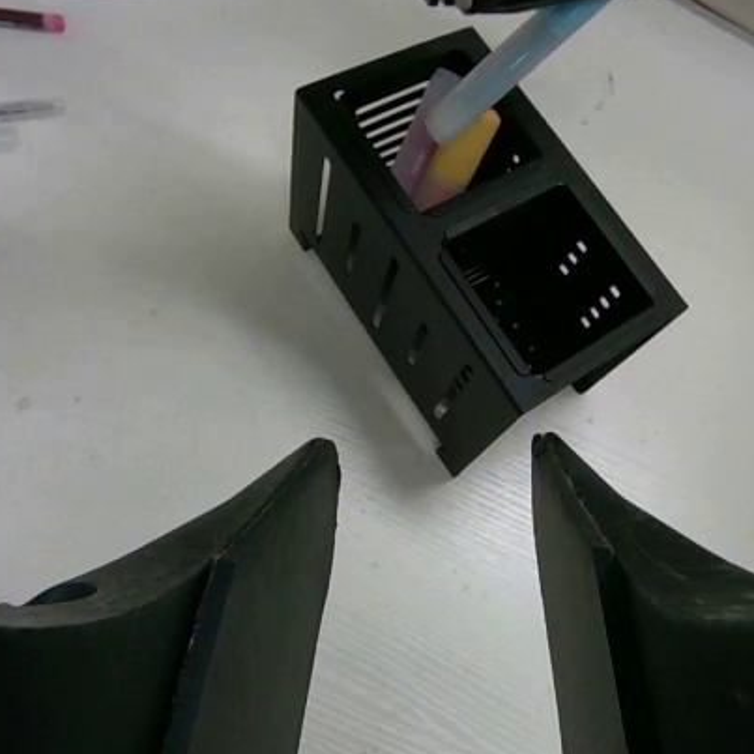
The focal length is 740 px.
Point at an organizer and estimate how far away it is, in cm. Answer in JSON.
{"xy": [504, 285], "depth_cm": 45.5}
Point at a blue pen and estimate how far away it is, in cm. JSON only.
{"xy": [551, 27], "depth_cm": 31.2}
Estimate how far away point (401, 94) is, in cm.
38.9
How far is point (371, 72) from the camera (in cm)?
36.3
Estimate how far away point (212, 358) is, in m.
0.425
